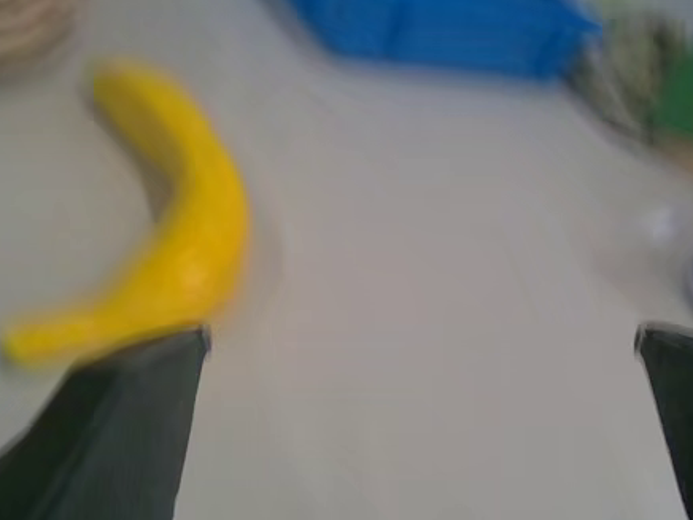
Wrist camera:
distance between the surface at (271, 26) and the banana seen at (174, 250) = 27.3 centimeters.
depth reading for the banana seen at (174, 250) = 20.6 centimeters.
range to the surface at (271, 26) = 43.1 centimeters.
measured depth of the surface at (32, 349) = 18.1 centimeters.
